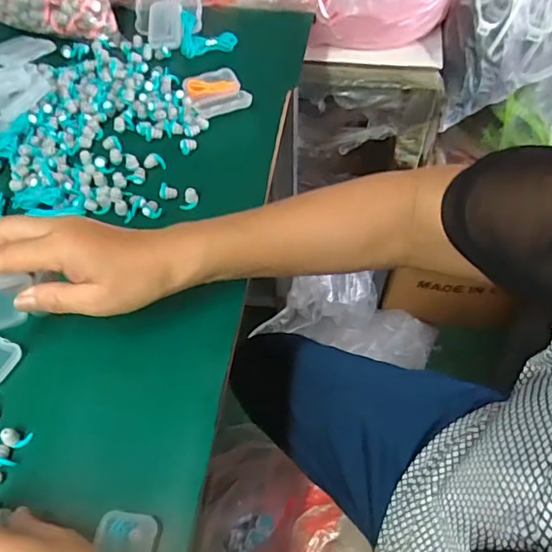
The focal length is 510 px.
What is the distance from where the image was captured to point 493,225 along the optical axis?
0.33 meters

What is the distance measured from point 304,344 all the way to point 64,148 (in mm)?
336

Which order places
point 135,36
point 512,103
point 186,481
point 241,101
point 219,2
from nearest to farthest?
point 186,481, point 241,101, point 135,36, point 219,2, point 512,103

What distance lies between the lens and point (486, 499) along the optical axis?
30.5 centimetres

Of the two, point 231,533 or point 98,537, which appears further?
point 231,533

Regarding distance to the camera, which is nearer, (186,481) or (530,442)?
(530,442)

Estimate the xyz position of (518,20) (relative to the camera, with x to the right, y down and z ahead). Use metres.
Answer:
(0.313, -0.322, 0.710)

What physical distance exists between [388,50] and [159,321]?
0.53m

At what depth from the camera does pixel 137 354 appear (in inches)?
15.01

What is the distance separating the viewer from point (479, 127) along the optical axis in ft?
2.80

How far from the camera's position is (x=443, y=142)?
881 millimetres

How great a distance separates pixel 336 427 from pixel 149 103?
1.265ft

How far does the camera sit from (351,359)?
586 millimetres

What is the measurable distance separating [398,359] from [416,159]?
514mm

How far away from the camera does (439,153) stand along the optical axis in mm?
901

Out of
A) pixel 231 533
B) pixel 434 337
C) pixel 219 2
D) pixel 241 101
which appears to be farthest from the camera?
pixel 434 337

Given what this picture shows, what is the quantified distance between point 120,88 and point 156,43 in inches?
3.51

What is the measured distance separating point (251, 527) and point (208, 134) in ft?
2.38

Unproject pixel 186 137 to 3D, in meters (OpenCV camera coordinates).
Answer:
(-0.088, -0.131, 0.528)

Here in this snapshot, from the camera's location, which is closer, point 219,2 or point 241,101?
point 241,101

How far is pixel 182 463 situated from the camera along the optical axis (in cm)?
33.7

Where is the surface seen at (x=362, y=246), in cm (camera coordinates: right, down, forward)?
(6.5, -1.9, 38.9)

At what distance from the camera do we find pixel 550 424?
28.4 centimetres
